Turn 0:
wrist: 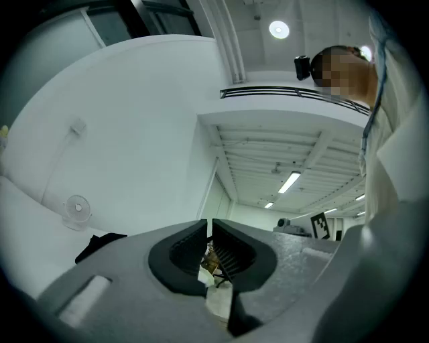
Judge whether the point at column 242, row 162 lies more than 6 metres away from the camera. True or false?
False
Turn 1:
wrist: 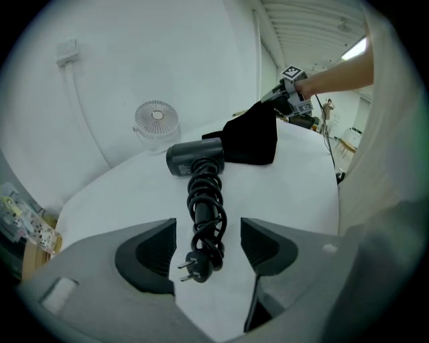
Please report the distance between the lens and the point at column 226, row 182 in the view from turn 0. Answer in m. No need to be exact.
3.5 metres
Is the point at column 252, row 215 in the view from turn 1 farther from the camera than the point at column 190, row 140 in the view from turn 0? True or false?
False
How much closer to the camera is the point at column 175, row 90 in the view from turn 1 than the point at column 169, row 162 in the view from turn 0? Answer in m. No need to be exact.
0.7 metres
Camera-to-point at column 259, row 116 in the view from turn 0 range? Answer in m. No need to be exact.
1.2 metres
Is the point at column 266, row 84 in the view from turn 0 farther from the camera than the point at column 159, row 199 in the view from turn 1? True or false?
True
